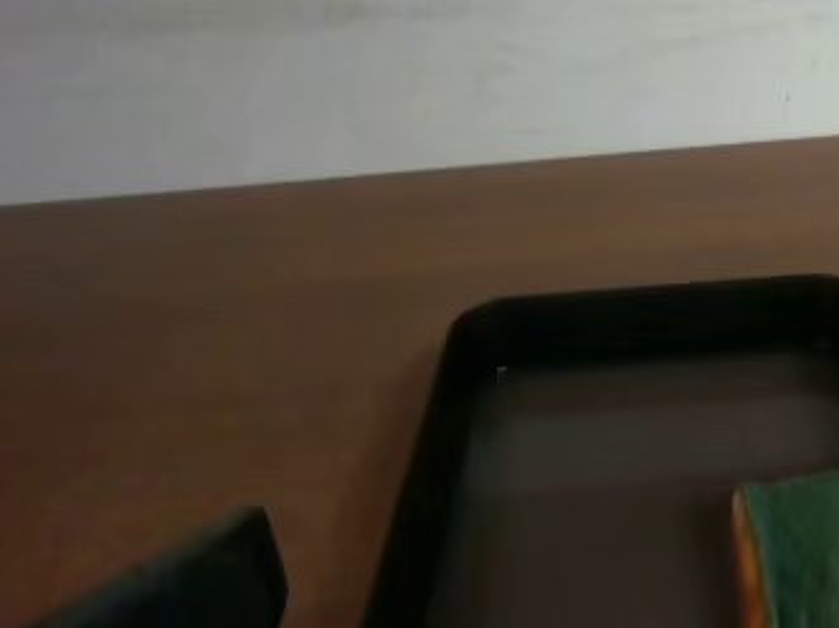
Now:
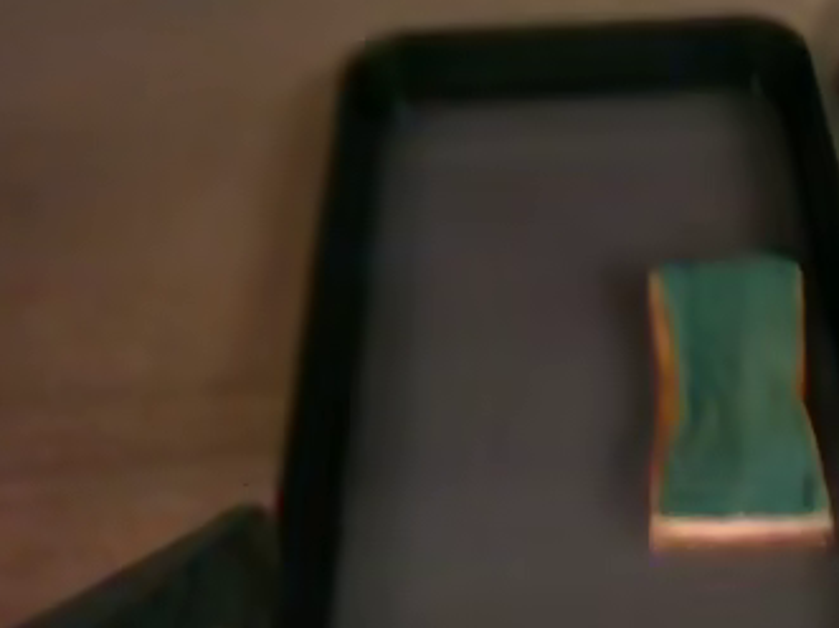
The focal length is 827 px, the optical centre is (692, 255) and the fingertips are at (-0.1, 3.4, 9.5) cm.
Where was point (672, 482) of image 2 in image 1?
out of view
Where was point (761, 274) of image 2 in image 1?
out of view
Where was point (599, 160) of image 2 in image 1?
[680, 408]
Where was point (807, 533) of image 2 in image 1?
out of view
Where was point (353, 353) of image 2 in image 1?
[434, 583]
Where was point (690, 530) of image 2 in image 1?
out of view
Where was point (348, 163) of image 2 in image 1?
[447, 404]
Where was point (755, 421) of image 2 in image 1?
out of view
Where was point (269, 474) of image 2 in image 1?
out of view
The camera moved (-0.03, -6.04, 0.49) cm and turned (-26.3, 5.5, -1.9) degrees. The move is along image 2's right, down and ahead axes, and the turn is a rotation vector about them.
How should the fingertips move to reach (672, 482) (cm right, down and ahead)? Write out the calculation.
Match in image 1: out of view, so can't triangulate
Estimated depth ~ 24.9 cm
Right of the camera = (x - centre x) * depth / focal length = (672 - 692) * 24.9 / 827 = -0.6 cm
Down from the camera = (y - centre y) * depth / focal length = (482 - 255) * 24.9 / 827 = 6.8 cm
From the fingertips = (right, down, depth) - fingertips = (-0.6, 6.8, 24.9) - (-0.1, 3.4, 9.5) = (-0.5, 3.4, 15.4) cm
Would closing now pinch that exact spot? no
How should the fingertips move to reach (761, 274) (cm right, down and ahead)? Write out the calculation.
Match in image 1: out of view, so can't triangulate
Estimated depth ~ 28.7 cm
Right of the camera = (x - centre x) * depth / focal length = (761 - 692) * 28.7 / 827 = 2.4 cm
Down from the camera = (y - centre y) * depth / focal length = (274 - 255) * 28.7 / 827 = 0.7 cm
From the fingertips = (right, down, depth) - fingertips = (2.4, 0.7, 28.7) - (-0.1, 3.4, 9.5) = (2.5, -2.7, 19.2) cm
Would closing now pinch that exact spot? no
